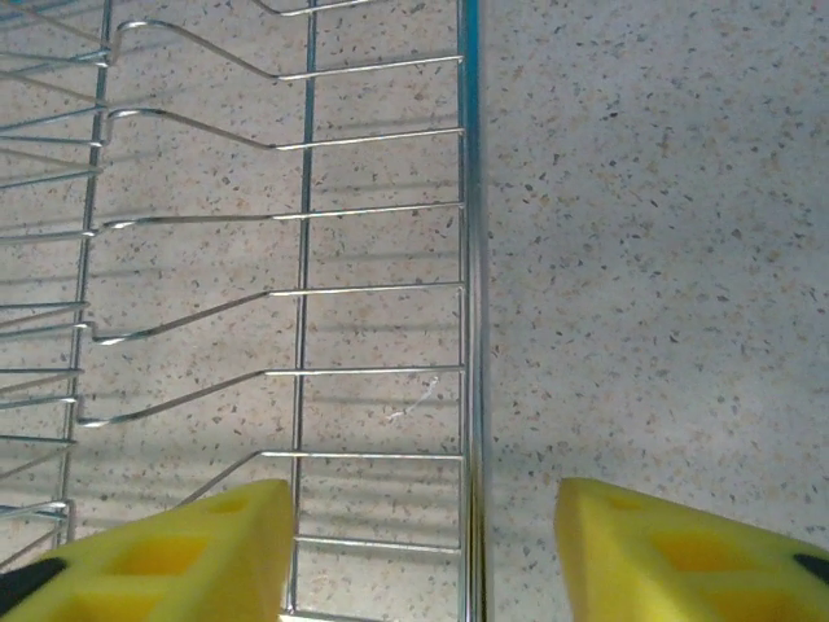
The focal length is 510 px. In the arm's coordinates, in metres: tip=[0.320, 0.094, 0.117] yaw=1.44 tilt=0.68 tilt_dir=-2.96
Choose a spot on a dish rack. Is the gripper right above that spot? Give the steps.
Dish rack: pixel (47, 316)
Where the gripper would land: (492, 455)
Offset right in the image ≈ -0.229 m
Offset up in the image ≈ 0.067 m
Image right, in the arm's axes = (cos(yaw), sin(yaw)) = (cos(1.44), sin(1.44)) = (0.130, 0.991)
Image up, in the arm's axes = (-sin(yaw), cos(yaw)) = (-0.991, 0.130)
Move = offset right × image right + offset up × image up = -0.229 × (0.130, 0.991) + 0.067 × (-0.991, 0.130) = (-0.096, -0.218) m
Goal = tip + move = (0.320, 0.094) + (-0.096, -0.218) = (0.224, -0.124) m
Distance to move = √((-0.096)² + (-0.218)²) = 0.238 m
Lined up (within 0.02 m)? 0.238 ≥ 0.02, so no
